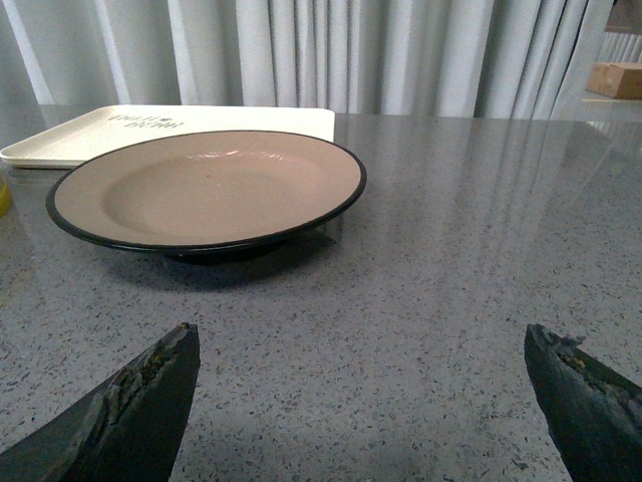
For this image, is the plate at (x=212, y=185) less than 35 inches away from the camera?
Yes.

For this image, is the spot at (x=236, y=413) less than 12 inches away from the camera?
Yes.

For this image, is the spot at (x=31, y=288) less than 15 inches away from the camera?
Yes.

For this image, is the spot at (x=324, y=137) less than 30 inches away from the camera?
Yes.

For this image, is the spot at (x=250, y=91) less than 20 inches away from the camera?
No.

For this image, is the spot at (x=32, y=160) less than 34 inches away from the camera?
Yes.

